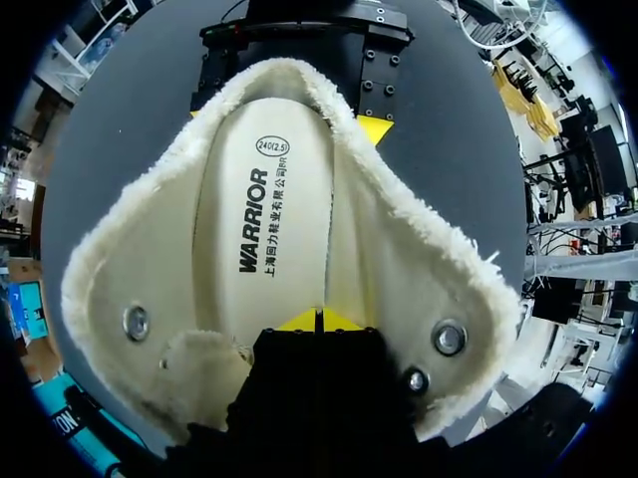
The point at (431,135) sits 13.2cm from the camera.
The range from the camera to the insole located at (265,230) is 9.9cm.
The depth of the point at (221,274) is 9.3cm.
